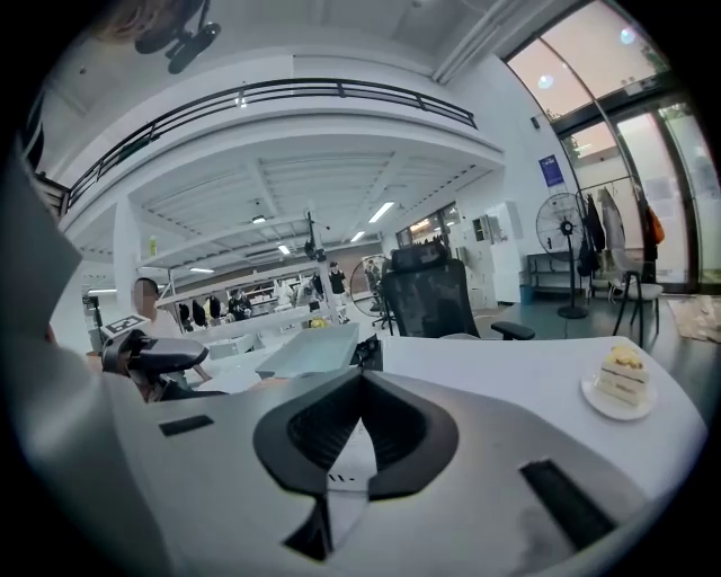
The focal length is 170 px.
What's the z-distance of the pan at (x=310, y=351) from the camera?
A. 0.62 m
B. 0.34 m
B. 0.34 m
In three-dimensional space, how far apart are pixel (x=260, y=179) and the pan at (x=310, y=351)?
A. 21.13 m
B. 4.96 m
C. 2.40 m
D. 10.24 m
C. 2.40 m
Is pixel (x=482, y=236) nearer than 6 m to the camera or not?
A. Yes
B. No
A. Yes
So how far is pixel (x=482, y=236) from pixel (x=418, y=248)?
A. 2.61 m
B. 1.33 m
A. 2.61 m
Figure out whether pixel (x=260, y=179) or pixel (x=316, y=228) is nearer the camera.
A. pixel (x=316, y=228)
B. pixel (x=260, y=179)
A. pixel (x=316, y=228)
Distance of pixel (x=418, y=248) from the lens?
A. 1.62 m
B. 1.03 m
B. 1.03 m
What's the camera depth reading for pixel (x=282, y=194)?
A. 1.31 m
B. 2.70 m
B. 2.70 m
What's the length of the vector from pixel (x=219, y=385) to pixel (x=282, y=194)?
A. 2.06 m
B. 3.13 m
B. 3.13 m
